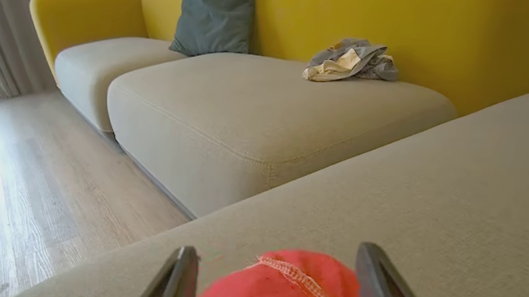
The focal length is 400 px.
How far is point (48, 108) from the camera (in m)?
2.39
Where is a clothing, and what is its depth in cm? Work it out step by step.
Pixel: (354, 58)
Edge pixels: (311, 59), (392, 59)
Span in the image = 392 - 311 = 81 px
Real span ≈ 18.7 cm
Distance from the camera = focal length * real span / span in the image = 400 * 18.7 / 81 = 92.3 cm
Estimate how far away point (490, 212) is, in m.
0.43
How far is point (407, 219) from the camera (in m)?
0.43
